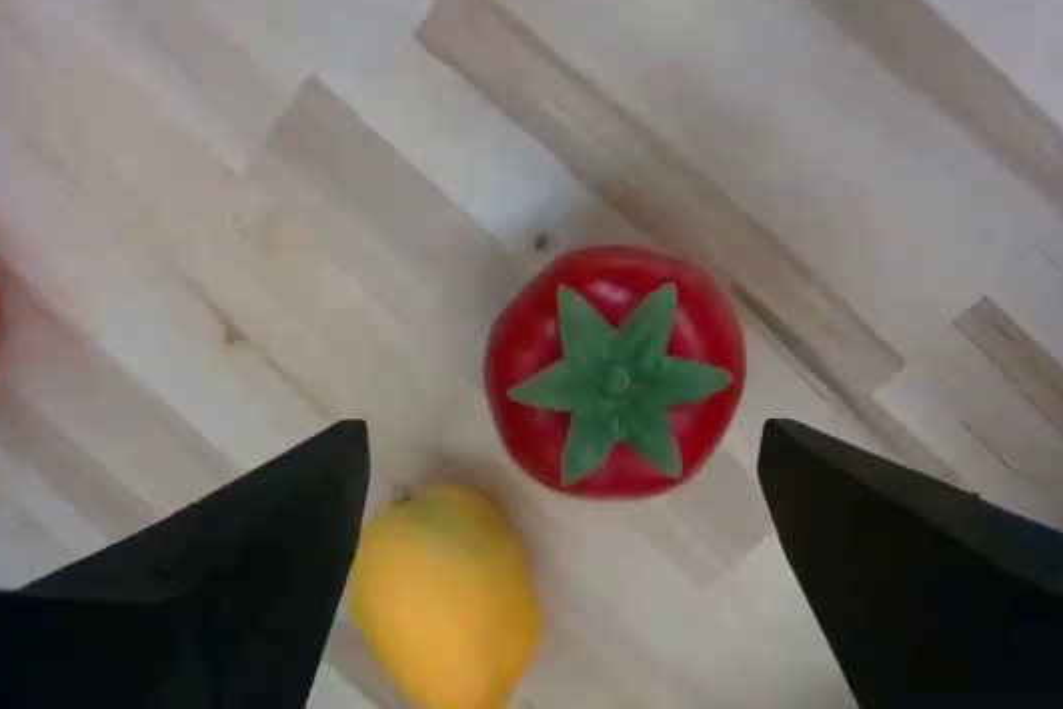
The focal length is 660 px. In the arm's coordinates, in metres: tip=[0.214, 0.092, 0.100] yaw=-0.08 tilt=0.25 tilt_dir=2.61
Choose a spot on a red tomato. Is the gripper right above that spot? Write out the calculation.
Red tomato: at (617, 369)
Where the gripper would land: (613, 374)
Gap right in the picture ≈ 0.001 m
Gap up in the picture ≈ 0.001 m
Picture right, in the arm's axes = (cos(yaw), sin(yaw)) = (cos(-0.08), sin(-0.08)) = (0.997, -0.080)
Picture up, in the arm's axes = (-sin(yaw), cos(yaw)) = (0.080, 0.997)
Move = gap right · picture right + gap up · picture up = 0.001 · (0.997, -0.080) + 0.001 · (0.080, 0.997) = (0.001, 0.001) m
Goal = tip + move = (0.214, 0.092) + (0.001, 0.001) = (0.215, 0.093) m
Length of the move = √(0.001² + 0.001²) = 0.001 m
Lined up (within 0.02 m)? 0.001 < 0.02, so yes
